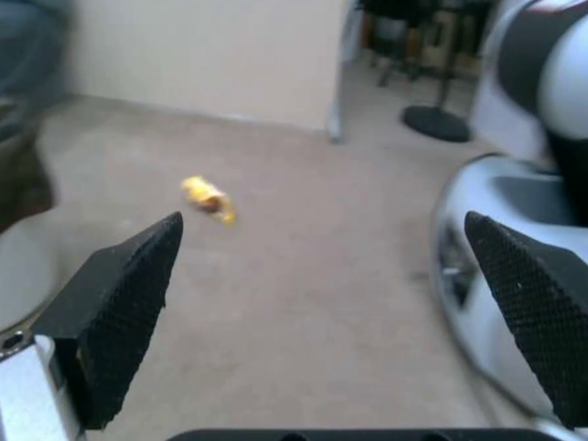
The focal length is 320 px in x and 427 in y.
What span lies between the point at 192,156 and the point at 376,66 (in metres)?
2.632

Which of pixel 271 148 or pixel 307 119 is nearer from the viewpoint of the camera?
pixel 271 148

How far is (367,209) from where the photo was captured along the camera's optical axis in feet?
3.581

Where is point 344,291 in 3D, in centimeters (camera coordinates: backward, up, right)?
(-77.6, -12.8, 12.1)

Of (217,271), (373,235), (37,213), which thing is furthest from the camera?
(373,235)

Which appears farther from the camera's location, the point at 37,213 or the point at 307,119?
the point at 307,119

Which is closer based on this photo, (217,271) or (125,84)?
(217,271)

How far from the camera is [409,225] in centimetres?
104.4

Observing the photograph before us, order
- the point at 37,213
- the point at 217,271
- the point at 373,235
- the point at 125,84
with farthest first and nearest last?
1. the point at 125,84
2. the point at 373,235
3. the point at 217,271
4. the point at 37,213

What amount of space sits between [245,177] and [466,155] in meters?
1.168

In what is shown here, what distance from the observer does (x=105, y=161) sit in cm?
112.5

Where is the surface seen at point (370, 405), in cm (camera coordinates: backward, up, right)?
(-56.7, -24.7, 13.6)

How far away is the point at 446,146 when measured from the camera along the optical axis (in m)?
1.720

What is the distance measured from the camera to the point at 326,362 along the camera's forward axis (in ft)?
2.033

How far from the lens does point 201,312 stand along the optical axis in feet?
2.206

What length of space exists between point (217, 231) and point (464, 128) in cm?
162.7

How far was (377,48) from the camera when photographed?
3.258 metres

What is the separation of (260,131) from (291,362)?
1.046 metres

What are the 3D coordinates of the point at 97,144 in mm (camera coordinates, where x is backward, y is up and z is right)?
(-1215, 219, -751)

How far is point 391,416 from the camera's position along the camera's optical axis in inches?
21.85

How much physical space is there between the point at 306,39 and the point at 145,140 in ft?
2.567

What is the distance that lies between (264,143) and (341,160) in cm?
34.0

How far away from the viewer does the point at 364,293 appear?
0.781 meters
